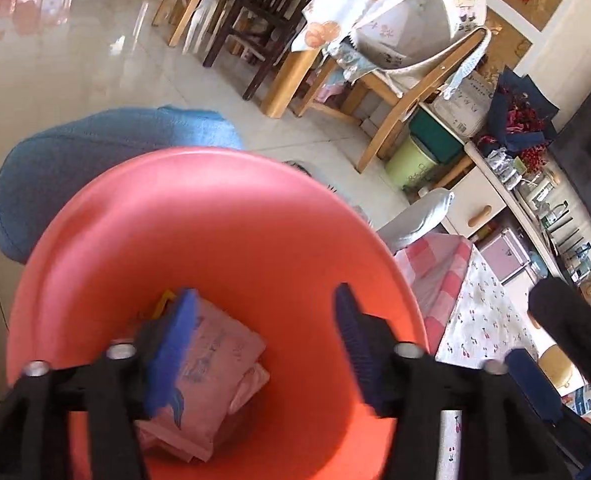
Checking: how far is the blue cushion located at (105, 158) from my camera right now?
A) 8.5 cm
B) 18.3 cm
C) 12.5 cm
B
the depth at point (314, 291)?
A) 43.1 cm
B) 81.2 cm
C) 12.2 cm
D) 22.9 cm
D
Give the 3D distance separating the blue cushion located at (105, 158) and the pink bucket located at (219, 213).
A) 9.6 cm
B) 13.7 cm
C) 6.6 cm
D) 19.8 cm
A
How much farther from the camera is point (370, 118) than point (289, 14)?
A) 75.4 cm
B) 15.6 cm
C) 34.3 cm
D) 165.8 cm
A
